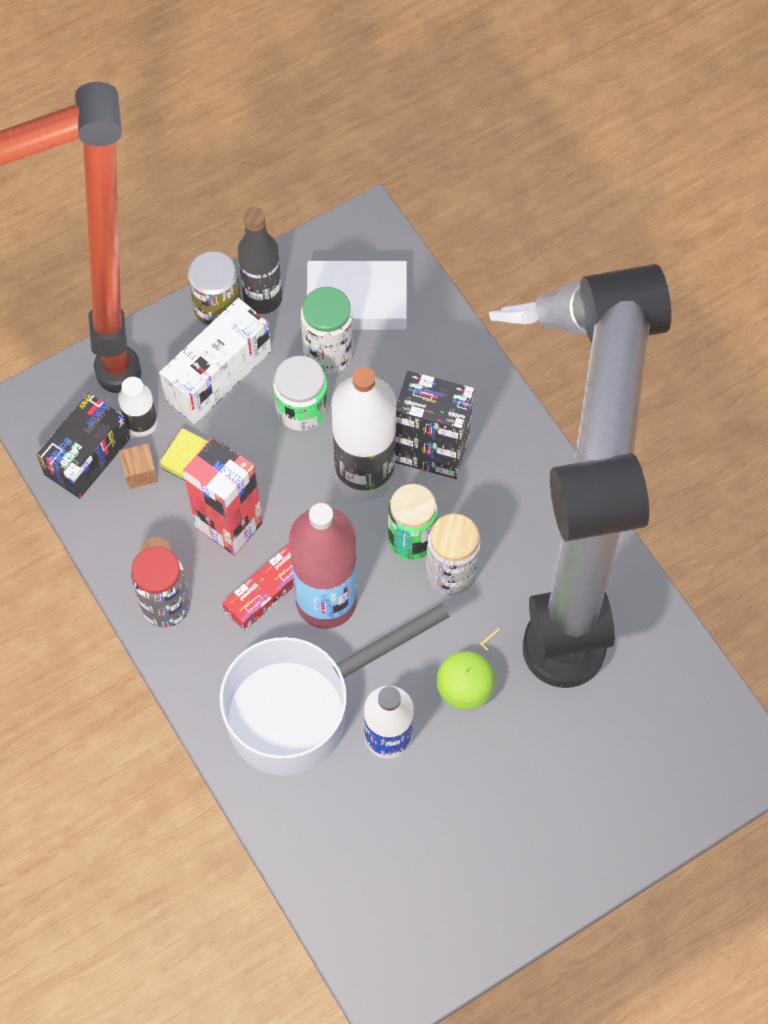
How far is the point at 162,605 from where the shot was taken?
8.528 feet

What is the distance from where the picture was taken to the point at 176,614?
8.691ft

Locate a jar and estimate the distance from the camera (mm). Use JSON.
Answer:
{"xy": [300, 393], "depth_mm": 2718}

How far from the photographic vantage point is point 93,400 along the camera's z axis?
274.3cm

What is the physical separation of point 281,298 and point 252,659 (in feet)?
1.97

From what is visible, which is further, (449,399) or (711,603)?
(711,603)

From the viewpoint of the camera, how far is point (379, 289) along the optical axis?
2.87 m

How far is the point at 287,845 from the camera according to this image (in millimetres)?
2562

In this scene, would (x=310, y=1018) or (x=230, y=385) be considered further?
(x=310, y=1018)

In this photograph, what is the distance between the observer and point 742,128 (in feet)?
12.59

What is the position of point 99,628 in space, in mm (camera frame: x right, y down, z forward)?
(-512, 210, 3403)

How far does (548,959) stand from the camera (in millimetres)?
3174

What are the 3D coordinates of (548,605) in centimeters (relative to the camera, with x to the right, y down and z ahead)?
(22.1, 12.5, 253.5)

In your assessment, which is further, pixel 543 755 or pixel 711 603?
pixel 711 603

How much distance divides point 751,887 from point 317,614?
41.54 inches

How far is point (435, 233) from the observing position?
12.254ft

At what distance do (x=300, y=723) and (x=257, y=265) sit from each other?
2.200ft

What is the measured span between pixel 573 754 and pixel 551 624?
0.21 metres
